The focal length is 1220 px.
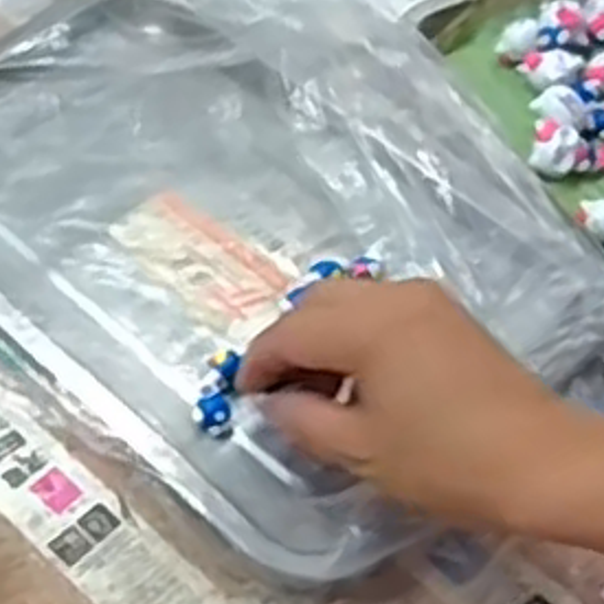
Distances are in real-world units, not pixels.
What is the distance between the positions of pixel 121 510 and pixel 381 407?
0.117 metres

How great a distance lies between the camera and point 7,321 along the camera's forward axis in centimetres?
48.8

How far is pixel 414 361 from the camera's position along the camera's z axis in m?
0.413

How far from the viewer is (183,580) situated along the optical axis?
1.486 ft

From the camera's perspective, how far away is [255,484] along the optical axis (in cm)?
48.0

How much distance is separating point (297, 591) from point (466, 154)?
23.3 centimetres

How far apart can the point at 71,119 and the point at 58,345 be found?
0.137 metres

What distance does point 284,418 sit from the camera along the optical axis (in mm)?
459

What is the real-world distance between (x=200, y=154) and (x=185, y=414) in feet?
0.506

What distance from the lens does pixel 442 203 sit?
0.556 m

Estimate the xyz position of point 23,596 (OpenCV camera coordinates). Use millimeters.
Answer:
(-102, 108, 438)

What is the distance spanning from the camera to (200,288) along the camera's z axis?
21.34 inches

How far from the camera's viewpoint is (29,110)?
22.49 inches

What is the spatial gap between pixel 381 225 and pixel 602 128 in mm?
133

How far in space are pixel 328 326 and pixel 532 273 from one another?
146 millimetres

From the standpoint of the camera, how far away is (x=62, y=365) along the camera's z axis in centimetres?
48.2

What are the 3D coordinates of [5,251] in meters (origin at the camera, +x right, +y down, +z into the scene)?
(-0.131, -0.022, 0.531)

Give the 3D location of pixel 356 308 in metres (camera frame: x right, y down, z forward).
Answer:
(0.019, 0.002, 0.430)
